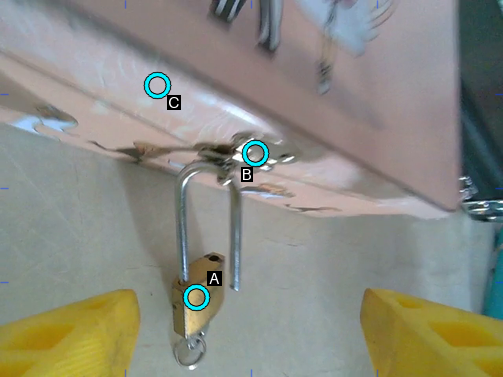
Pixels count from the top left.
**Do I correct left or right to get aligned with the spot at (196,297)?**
Left.

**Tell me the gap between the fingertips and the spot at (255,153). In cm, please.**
5 centimeters.

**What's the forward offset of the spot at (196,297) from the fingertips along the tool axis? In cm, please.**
3 centimeters.

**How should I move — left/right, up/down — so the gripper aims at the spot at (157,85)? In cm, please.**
Left by 2 centimeters; up by 6 centimeters.

